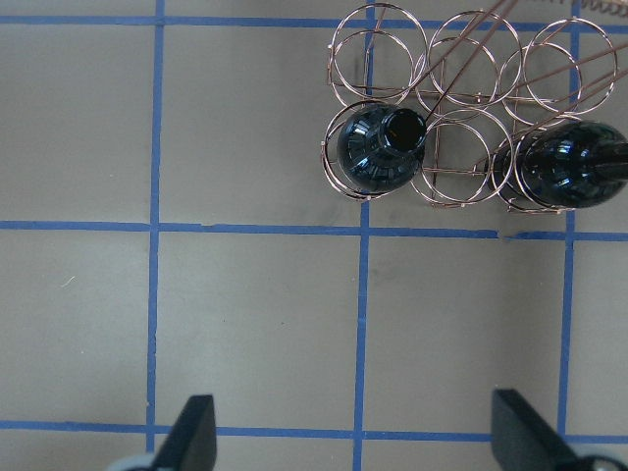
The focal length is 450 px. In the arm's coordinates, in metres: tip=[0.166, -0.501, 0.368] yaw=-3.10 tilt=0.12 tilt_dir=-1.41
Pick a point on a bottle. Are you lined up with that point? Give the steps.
Bottle: pixel (383, 136)
Going straight down, the gripper lands at: (332, 295)
Gap right in the image ≈ 0.029 m
Gap up in the image ≈ 0.122 m
Image right, in the arm's axes = (cos(yaw), sin(yaw)) = (cos(-3.10), sin(-3.10)) = (-0.999, -0.042)
Image up, in the arm's axes = (-sin(yaw), cos(yaw)) = (0.042, -0.999)
Move = gap right * image right + gap up * image up = 0.029 * (-0.999, -0.042) + 0.122 * (0.042, -0.999) = (-0.024, -0.123) m
New position = tip + move = (0.166, -0.501) + (-0.024, -0.123) = (0.142, -0.624) m
Length of the move = sqrt((-0.024)^2 + (-0.123)^2) = 0.125 m
Lined up (within 0.02 m)? 0.125 >= 0.02, so no
